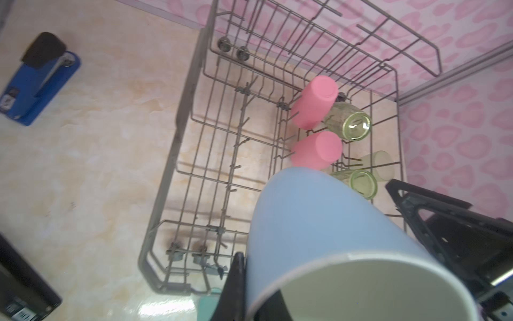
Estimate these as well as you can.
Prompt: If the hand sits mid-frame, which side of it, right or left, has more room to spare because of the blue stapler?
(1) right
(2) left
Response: 1

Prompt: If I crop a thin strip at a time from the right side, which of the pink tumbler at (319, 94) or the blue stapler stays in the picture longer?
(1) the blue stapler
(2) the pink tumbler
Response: 1

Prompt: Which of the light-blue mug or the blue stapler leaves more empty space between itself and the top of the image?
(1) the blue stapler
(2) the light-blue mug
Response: 2

